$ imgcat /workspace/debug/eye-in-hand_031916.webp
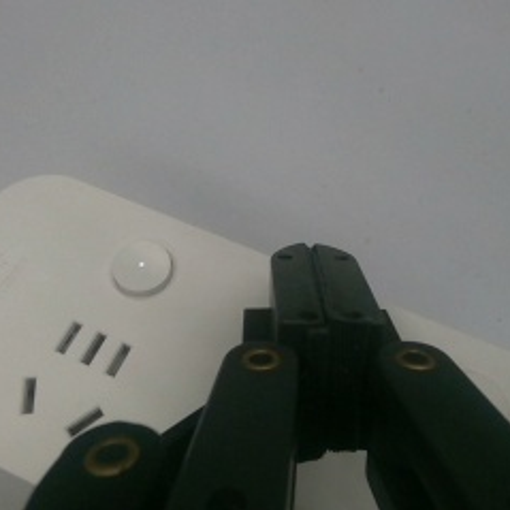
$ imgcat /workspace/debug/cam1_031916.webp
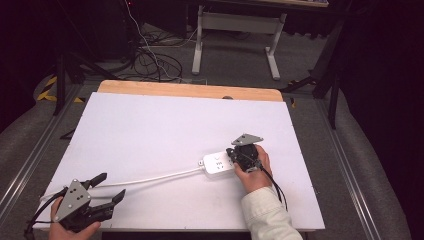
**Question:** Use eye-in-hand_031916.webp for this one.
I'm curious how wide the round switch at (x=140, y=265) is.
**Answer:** 1.4 cm

